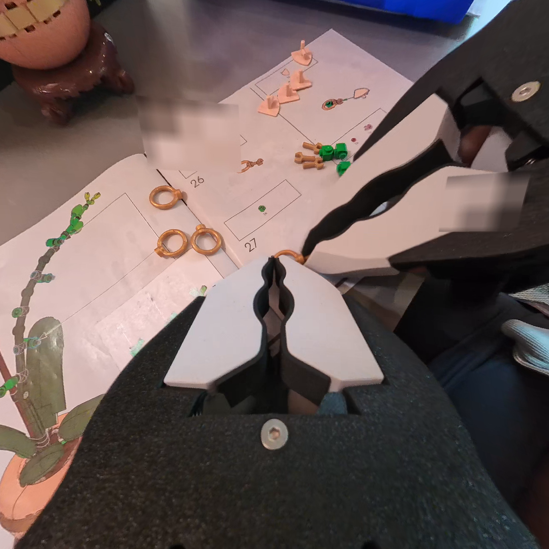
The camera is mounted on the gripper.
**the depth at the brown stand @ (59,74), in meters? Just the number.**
0.167

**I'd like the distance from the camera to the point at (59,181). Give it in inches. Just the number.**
6.8

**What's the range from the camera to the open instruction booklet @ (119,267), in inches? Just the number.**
6.0

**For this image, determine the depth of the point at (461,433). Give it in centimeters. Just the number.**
5.3

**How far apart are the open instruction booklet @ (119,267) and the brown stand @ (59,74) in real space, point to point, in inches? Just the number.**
6.0

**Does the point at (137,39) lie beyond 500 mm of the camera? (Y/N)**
N

